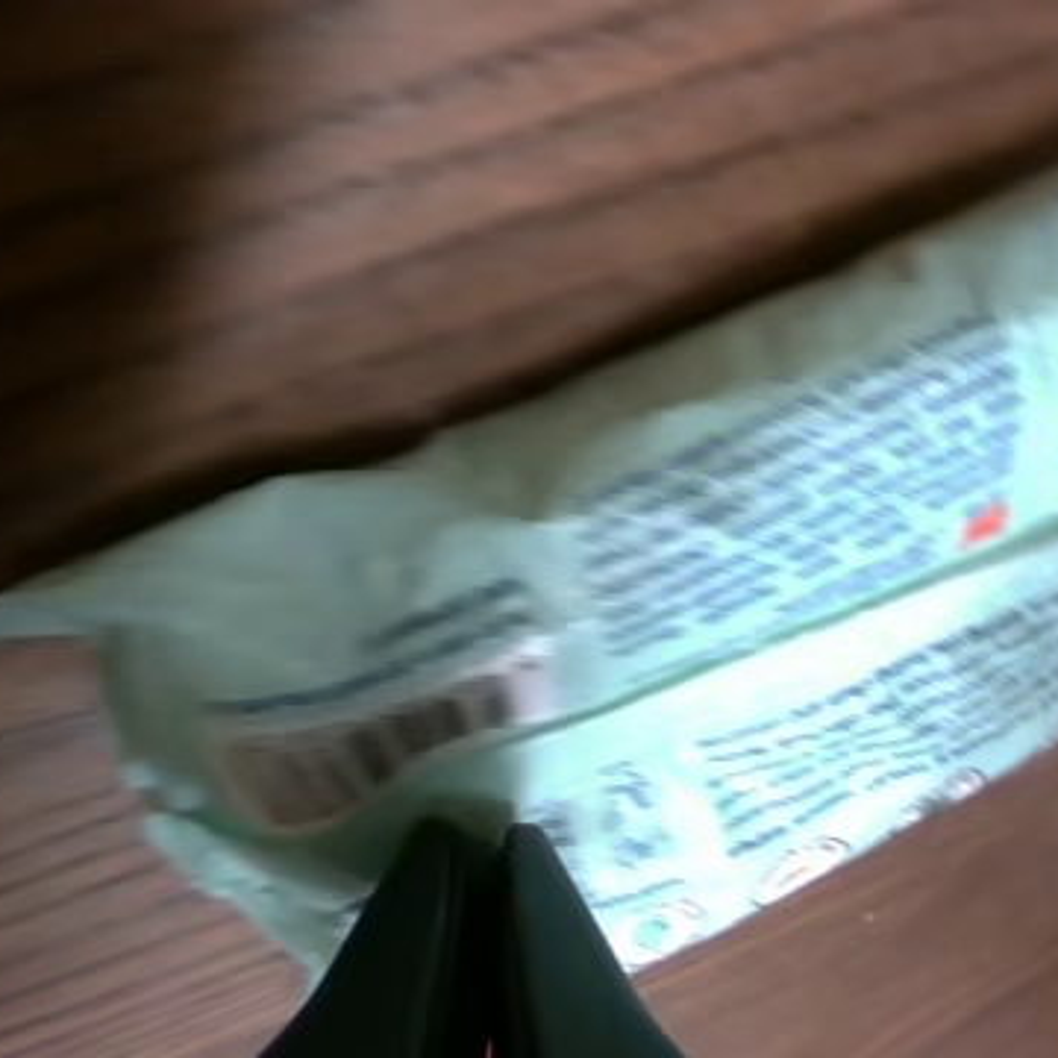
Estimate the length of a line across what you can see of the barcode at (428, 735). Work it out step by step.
True span: about 2.7 cm
Opposite edges: (240, 786), (538, 707)
Span in pixels = sqrt((538 - 240)^2 + (786 - 707)^2) = 308 px
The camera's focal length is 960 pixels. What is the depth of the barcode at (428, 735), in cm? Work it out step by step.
Depth = focal length * true span / span in pixels = 960 * 2.7 / 308 = 8.4 cm
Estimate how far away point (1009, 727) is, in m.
0.11
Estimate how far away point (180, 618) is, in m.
0.08
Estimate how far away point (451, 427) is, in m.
0.09
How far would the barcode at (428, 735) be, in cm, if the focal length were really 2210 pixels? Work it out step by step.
Depth = focal length * true span / span in pixels = 2210 * 2.7 / 308 = 19.4 cm
